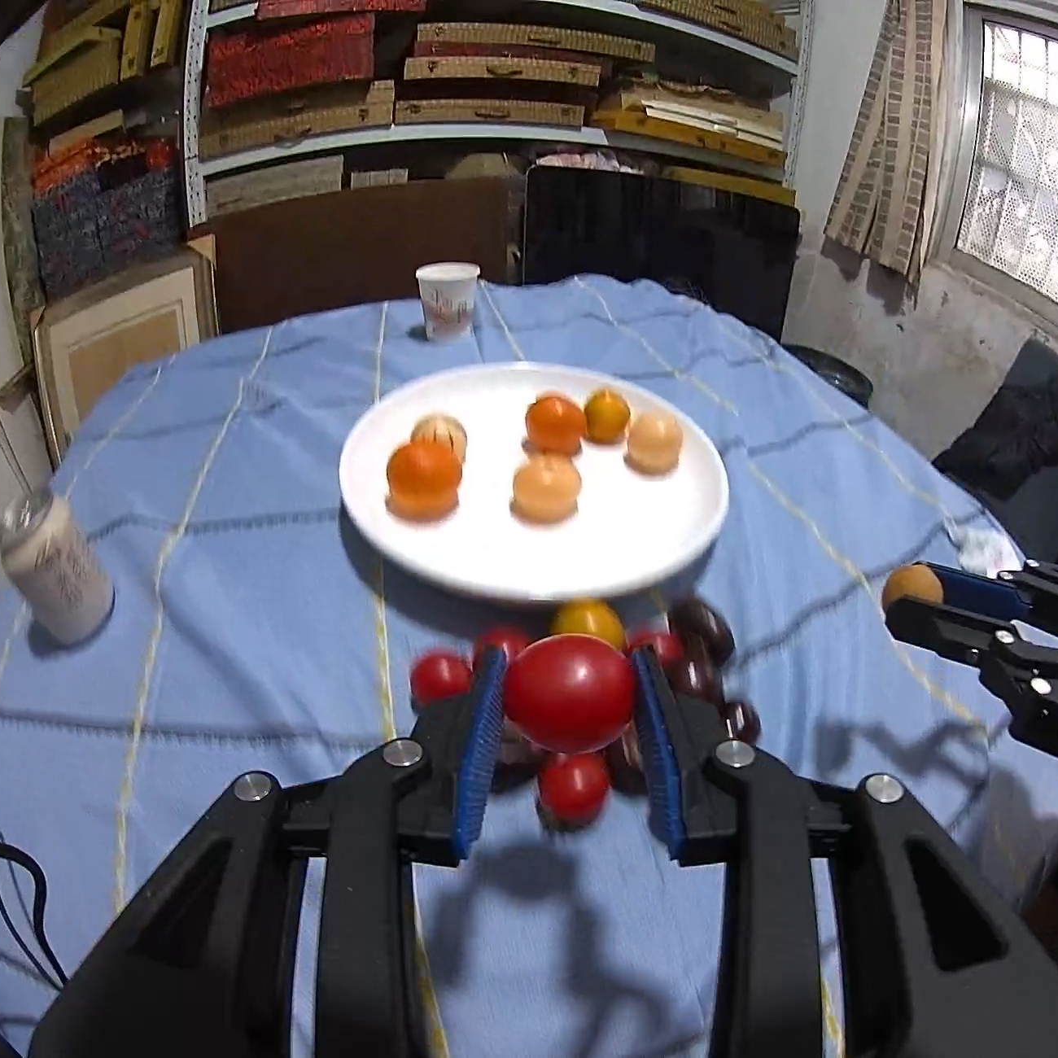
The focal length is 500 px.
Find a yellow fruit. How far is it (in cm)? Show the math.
Position in the image: (584, 615)
Opposite edges: (556, 613), (623, 628)
Span in the image = √((623 − 556)² + (628 − 613)²) = 69 px
Real span ≈ 3.3 cm
Depth = focal length × real span / span in the image = 500 × 3.3 / 69 = 23.9 cm
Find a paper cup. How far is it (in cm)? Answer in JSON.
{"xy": [449, 284], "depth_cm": 49.0}
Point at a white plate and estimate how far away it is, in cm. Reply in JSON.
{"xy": [635, 531], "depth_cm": 32.0}
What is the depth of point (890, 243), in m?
1.065
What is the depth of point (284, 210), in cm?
95.2
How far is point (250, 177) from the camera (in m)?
0.870
